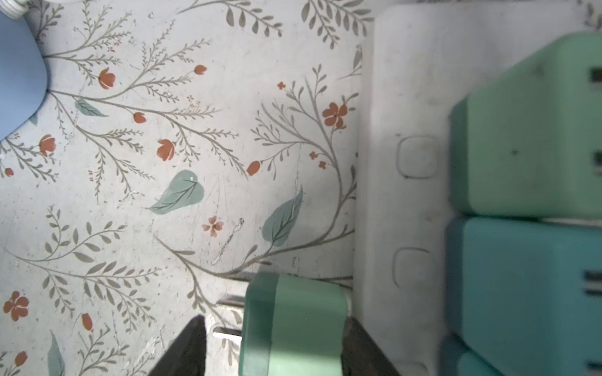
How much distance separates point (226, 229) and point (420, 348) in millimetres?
101

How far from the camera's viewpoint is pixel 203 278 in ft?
0.465

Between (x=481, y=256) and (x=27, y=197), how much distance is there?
232 millimetres

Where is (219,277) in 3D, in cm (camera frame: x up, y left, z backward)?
(-4.6, 4.5, -14.2)

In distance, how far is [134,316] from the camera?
0.466 feet

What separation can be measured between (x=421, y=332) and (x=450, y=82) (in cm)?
9.4

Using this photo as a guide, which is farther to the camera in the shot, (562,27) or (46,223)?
(46,223)

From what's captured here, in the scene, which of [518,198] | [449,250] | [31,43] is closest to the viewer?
[518,198]

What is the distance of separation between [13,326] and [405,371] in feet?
0.716

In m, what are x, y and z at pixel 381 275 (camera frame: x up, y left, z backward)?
(-0.033, -0.032, -0.112)

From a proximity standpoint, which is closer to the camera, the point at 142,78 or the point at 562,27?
the point at 562,27

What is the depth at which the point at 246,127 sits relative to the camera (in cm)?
14.2

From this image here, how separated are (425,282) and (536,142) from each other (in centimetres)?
6.0

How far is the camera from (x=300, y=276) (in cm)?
14.1

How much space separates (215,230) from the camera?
14.2 centimetres

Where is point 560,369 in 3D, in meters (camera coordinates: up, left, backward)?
(-0.037, -0.057, -0.065)

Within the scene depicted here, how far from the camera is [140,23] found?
14.4 cm

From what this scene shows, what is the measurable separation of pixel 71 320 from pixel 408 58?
220 mm

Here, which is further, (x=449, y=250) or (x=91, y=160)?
(x=91, y=160)

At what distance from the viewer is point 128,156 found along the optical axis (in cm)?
14.3

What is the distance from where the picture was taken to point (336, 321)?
4.55 inches

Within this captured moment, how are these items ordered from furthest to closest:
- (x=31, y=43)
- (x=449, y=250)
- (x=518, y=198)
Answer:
(x=31, y=43), (x=449, y=250), (x=518, y=198)

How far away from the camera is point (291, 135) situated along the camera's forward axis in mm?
142
